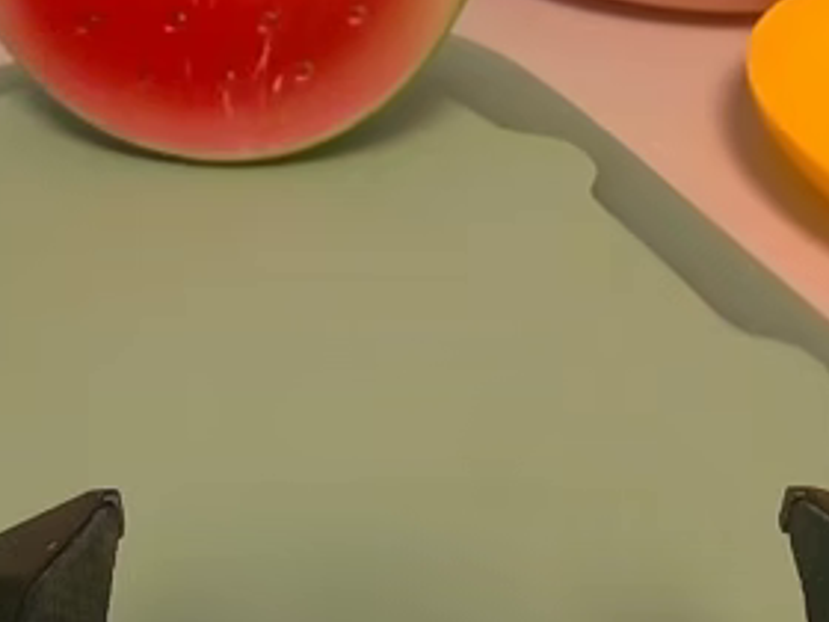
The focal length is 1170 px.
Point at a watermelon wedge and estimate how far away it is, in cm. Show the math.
Position in the image: (226, 31)
Endpoints: (0, 39), (455, 18)
Size in pixels = √((455 − 0)² + (39 − 18)²) = 455 px
Physical size ≈ 11.0 cm
Distance from the camera = focal length × physical size / size in pixels = 1170 × 11.0 / 455 = 28.3 cm
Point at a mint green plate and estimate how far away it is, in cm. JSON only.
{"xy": [448, 416], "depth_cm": 23.6}
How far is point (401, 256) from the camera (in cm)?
27.5
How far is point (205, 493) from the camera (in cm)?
22.0
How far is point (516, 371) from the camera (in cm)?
24.7
